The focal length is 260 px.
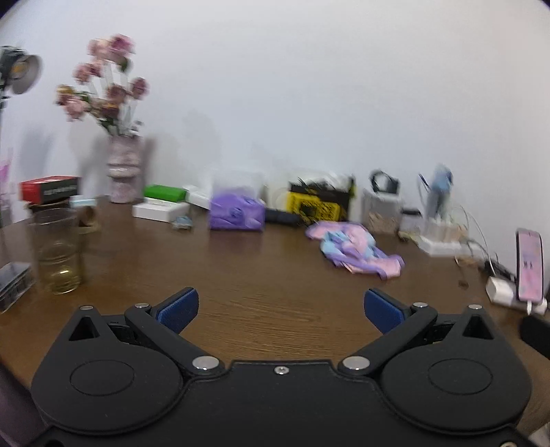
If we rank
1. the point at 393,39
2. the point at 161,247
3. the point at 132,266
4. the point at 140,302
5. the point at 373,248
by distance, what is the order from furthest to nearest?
the point at 393,39 > the point at 373,248 > the point at 161,247 > the point at 132,266 > the point at 140,302

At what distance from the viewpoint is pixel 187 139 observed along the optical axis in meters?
0.856

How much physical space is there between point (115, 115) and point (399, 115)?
0.958 metres

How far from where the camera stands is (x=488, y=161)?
28.75 inches

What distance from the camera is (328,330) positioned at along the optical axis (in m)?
0.301

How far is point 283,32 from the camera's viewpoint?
0.719m

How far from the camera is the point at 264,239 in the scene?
608mm

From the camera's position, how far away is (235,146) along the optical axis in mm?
848

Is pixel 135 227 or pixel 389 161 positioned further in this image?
pixel 389 161

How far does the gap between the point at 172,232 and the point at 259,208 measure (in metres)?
0.222

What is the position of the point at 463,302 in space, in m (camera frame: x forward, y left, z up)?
(0.371, -0.340, -0.144)

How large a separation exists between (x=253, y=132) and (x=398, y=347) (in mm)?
850

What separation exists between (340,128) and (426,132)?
314 millimetres

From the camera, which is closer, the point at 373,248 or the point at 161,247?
the point at 161,247

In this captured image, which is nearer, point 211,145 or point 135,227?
point 135,227

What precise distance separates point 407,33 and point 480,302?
2.987 ft

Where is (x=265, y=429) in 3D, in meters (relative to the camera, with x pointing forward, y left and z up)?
(0.036, 0.003, -0.038)

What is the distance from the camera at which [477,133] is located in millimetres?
714

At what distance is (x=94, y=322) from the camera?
0.067m

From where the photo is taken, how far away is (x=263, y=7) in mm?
694

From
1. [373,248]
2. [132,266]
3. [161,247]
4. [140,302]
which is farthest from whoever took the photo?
[373,248]

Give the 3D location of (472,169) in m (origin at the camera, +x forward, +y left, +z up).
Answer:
(0.751, -0.721, 0.211)

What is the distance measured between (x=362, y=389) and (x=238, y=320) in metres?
0.280
